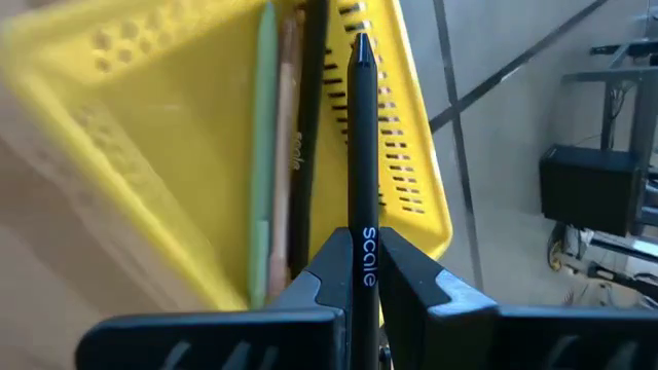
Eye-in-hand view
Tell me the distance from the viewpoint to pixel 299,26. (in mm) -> 159 millimeters
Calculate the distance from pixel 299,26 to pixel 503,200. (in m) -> 2.476 meters
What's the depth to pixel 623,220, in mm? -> 2301 millimeters
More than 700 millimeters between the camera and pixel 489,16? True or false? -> true
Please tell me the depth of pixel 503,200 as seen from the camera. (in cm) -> 232.2 centimeters
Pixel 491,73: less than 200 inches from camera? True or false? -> true
